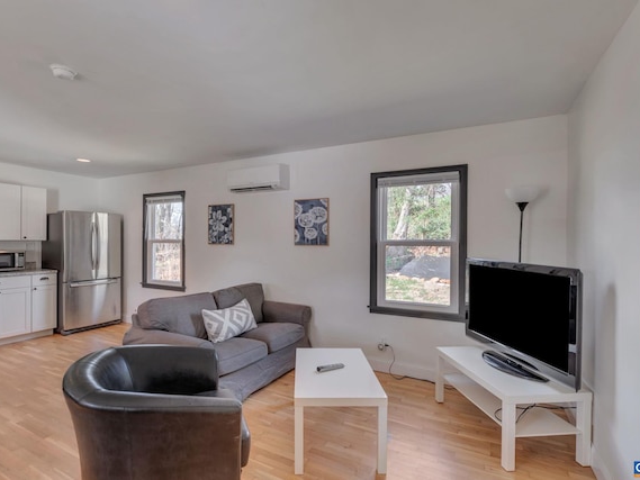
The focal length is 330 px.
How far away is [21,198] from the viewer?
436 centimetres

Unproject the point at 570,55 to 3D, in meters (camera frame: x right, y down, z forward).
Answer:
(1.41, -1.04, 1.87)

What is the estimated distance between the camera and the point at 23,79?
80.0 inches

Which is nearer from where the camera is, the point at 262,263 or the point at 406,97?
the point at 406,97

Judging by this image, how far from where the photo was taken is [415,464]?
1.99 metres

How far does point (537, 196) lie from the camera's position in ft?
8.70

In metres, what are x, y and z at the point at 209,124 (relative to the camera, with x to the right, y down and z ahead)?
(-0.98, -1.03, 2.89)

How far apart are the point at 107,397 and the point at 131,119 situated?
7.78 feet

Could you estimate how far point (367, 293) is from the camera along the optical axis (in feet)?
11.3

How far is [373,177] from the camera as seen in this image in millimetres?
3395

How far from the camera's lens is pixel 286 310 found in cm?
365

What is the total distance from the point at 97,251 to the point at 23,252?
862mm

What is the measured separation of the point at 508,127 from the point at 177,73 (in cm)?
267

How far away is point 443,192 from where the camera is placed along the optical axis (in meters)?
3.16

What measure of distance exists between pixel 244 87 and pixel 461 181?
2053 mm

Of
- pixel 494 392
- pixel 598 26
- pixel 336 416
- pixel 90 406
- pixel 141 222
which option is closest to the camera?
pixel 90 406

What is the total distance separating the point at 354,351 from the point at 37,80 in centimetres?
294

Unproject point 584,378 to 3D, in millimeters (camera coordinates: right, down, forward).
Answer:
(1749, 917, 2209)

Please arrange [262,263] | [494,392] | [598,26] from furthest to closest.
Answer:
[262,263]
[494,392]
[598,26]

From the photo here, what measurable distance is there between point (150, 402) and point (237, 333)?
6.14 ft

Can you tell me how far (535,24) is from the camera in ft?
5.24

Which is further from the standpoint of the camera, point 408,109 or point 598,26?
point 408,109
